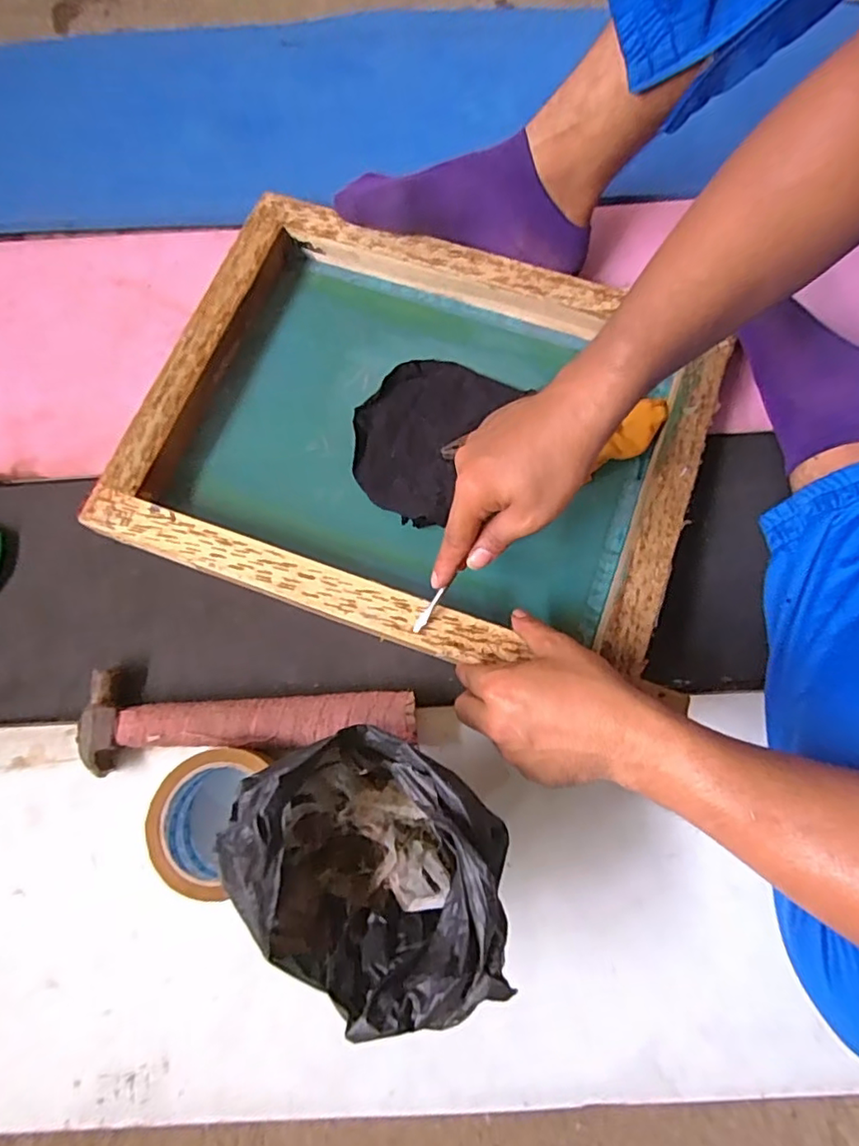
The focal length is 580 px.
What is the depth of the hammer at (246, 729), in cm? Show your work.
Opposite edges: (76, 735), (414, 694)
Real size across the line of sight ≈ 27.0 cm
Size in pixels = sqrt((414 - 76)^2 + (735 - 694)^2) = 340 px
Distance = focal length * real size / size in pixels = 580 * 27.0 / 340 = 46.1 cm
